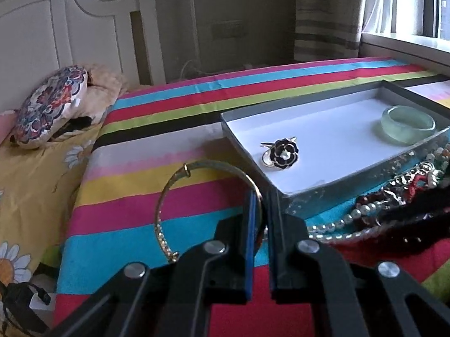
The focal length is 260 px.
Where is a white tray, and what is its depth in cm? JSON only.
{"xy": [330, 126], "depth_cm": 33.0}
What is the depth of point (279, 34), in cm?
126.8
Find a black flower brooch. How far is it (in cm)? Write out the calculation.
Pixel: (281, 152)
Opposite edges: (261, 158), (298, 150)
Size in the image = √((298 − 261)² + (158 − 150)²) = 38 px
Physical size ≈ 3.9 cm
Distance = focal length × physical size / size in the image = 260 × 3.9 / 38 = 26.7 cm
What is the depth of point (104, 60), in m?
0.998
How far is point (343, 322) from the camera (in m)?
0.048
